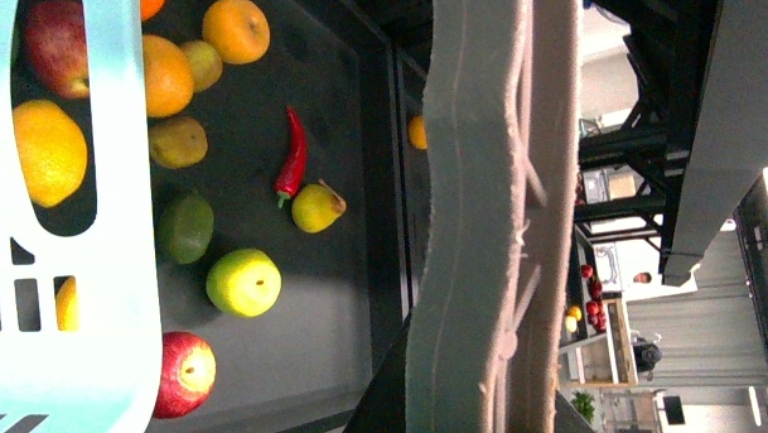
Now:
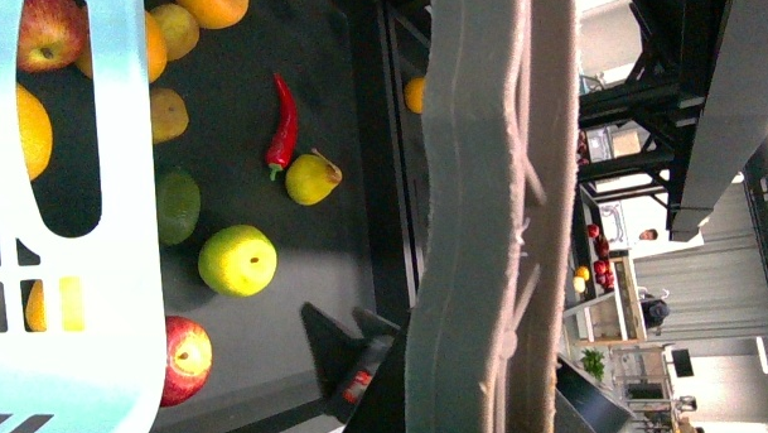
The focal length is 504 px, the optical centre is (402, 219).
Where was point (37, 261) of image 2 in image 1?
moved
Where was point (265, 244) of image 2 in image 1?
[270, 267]
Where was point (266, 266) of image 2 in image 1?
[271, 290]
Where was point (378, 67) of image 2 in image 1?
[385, 105]
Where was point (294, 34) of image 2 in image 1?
[308, 71]
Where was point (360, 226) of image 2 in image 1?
[360, 255]
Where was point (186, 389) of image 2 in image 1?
[189, 402]
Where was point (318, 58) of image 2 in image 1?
[329, 94]
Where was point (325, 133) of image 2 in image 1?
[332, 164]
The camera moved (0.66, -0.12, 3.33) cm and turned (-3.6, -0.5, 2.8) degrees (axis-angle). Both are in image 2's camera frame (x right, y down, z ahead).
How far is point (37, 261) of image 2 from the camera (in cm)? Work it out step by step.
Same point in image 1: it moved, so can't triangulate
Depth by eye ≈ 23.3 cm
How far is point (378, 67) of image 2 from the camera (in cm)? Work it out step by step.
Same point in image 1: (385, 105)
Lens distortion: small
With the camera's turn undone = (385, 105) rotated by (3.6, 0.5, -2.8) degrees = (383, 72)
Shift in x = 383 - 378 = 5 px, too small to triangulate
Depth by eye ≈ 92.5 cm
